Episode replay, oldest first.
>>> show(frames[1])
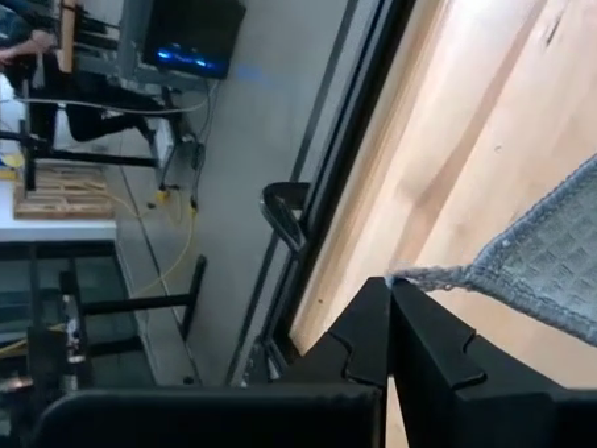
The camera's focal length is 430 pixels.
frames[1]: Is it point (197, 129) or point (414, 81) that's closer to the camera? Point (414, 81).
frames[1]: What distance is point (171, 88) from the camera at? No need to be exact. 311 centimetres.
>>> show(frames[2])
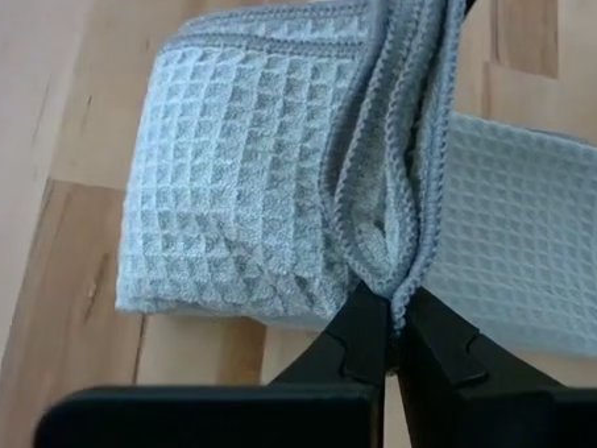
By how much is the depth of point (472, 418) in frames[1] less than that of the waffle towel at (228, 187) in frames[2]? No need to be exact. 8 centimetres.
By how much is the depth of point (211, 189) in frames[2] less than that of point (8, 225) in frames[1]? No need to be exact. 474 centimetres.
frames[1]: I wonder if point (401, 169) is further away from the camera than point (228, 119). Nope.
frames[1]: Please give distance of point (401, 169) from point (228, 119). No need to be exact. 263 centimetres.
